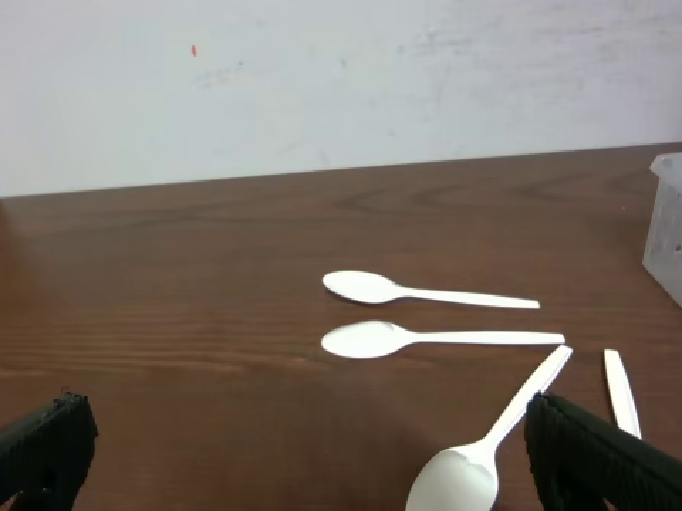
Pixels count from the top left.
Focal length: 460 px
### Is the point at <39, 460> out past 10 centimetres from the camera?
no

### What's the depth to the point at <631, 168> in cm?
~54.2 centimetres

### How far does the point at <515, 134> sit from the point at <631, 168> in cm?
~13.0 centimetres

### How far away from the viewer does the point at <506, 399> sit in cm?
~29.4 centimetres

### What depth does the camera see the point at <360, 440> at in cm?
~27.6 centimetres

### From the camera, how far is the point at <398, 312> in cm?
~36.7 centimetres

